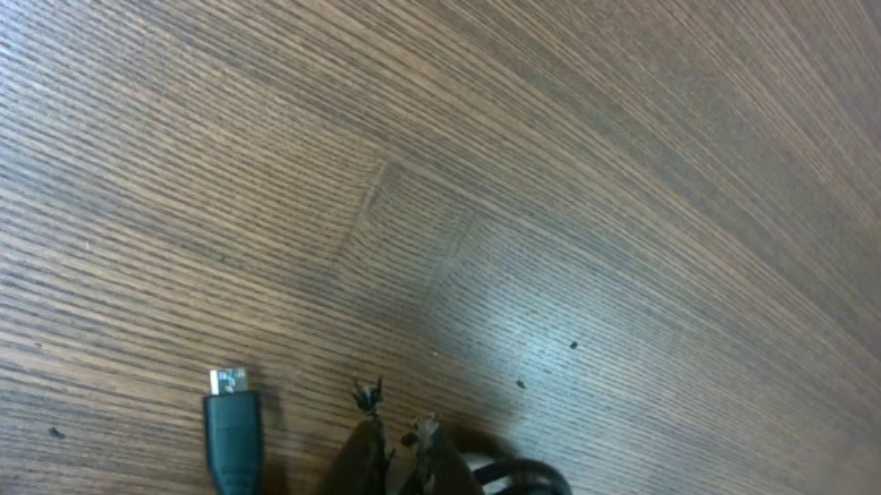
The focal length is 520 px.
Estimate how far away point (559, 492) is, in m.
0.22
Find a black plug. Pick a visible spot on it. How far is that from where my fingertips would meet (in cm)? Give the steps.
Where the fingertips would meet: pixel (402, 448), depth ~ 9.5 cm
Black plug: pixel (230, 432), depth ~ 15.2 cm
Forward = object depth - fingertip depth = 15.2 - 9.5 = 5.7 cm
Right of the fingertips ~ -5.2 cm
Down from the fingertips ~ 1.5 cm
Total distance = sqrt(forward**2 + right**2 + down**2) = sqrt(5.7**2 + (-5.2)**2 + 1.5**2) = 7.9 cm
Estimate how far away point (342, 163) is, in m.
0.16
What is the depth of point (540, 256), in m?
0.20
